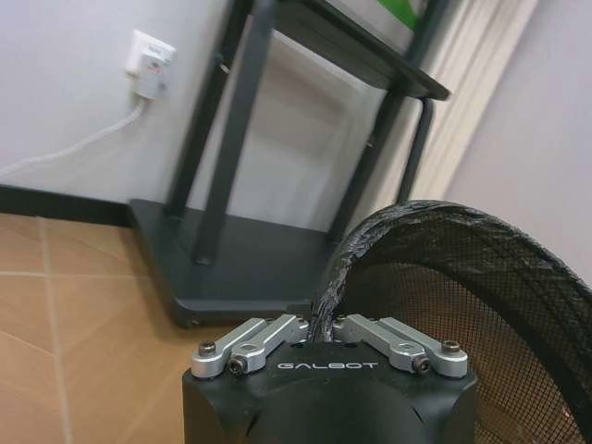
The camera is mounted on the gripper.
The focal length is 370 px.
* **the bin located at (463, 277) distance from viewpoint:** 28 cm
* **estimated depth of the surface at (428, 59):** 107 cm
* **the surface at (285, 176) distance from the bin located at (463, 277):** 87 cm
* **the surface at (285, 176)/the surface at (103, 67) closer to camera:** The surface at (103, 67)
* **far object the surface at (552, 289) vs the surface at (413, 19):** The surface at (413, 19)
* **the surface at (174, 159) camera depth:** 90 cm
